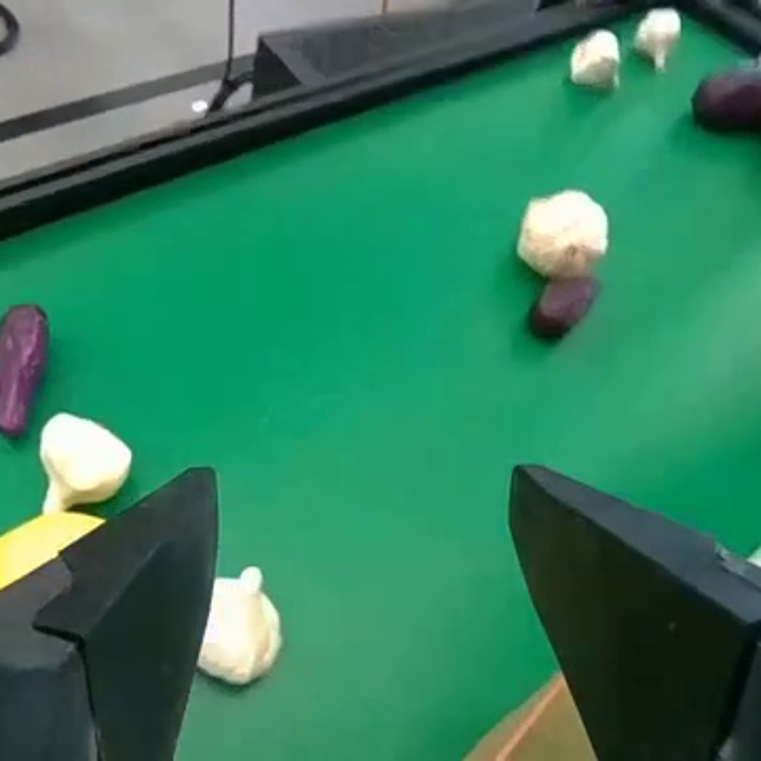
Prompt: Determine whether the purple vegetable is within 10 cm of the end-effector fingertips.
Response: no

